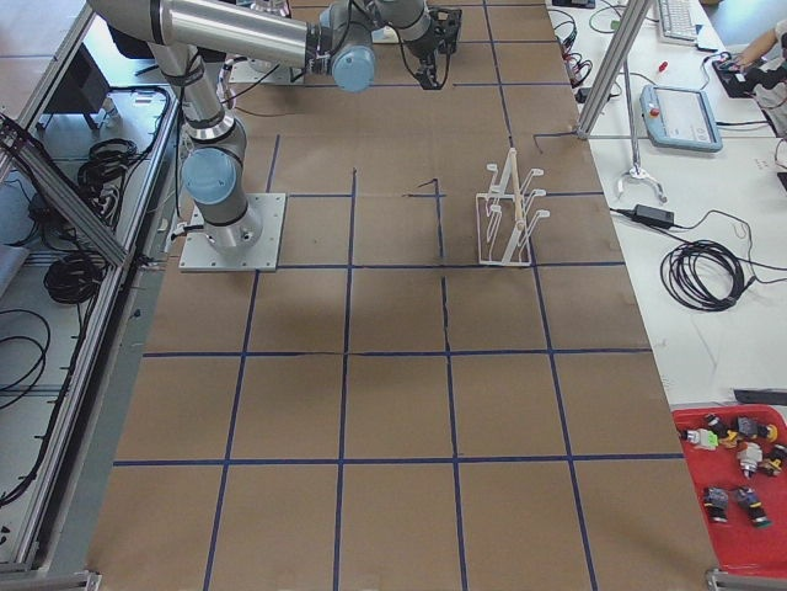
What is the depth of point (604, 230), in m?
1.23
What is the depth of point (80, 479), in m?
1.69
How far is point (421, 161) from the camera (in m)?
1.36
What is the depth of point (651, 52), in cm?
174.7
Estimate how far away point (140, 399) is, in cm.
101.3
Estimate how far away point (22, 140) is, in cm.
143.2
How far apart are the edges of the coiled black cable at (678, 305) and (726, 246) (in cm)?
23.5
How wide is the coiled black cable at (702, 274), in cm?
20.4
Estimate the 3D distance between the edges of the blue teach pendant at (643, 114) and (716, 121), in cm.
23.8
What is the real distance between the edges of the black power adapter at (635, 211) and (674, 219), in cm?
11.2
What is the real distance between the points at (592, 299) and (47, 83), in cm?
186.2
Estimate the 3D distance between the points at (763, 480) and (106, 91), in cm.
303.9
